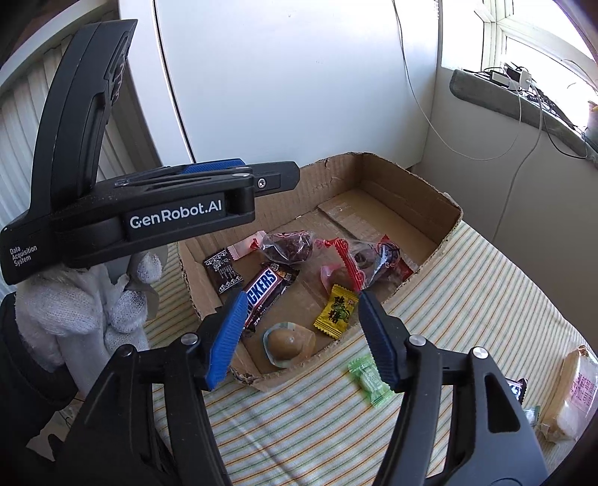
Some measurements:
Which is the closer of the two, the surface at column 368, row 169 or the surface at column 480, row 111?
The surface at column 368, row 169
Depth of the surface at column 178, row 247 from the viewer? A rough figure will do.
19 cm
The surface at column 178, row 247 from the surface at column 480, row 111, distance? A rough figure will do.
67 cm
Check: the surface at column 429, row 272 nearer than 30 cm to camera? Return a boolean.
True
Tell me whether the surface at column 390, row 378 is closer to the camera than the surface at column 335, row 356. Return a boolean.
True
Can you tell if the surface at column 301, row 100 is more than 20 cm away from the camera? Return a boolean.
True
What's the distance between the surface at column 335, row 356 and the surface at column 390, row 378? A rough figure will do.
13 cm
How far is it from the surface at column 429, row 272 over to the surface at column 301, row 100? A rough figure will do.
30 cm
